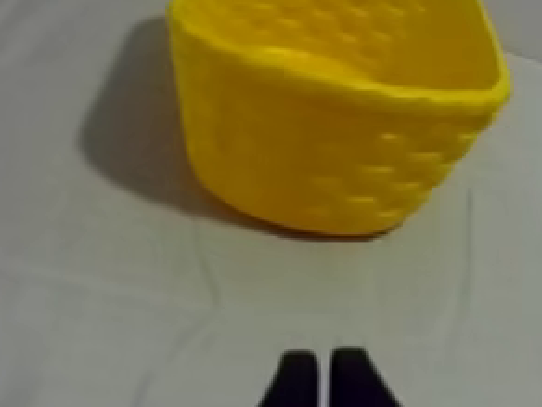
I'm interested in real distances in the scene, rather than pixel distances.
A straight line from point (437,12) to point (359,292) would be 9 in long.
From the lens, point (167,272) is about 15 in away.
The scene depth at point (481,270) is 18 in.
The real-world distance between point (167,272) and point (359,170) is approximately 5 in.
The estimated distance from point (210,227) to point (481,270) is 7 in.
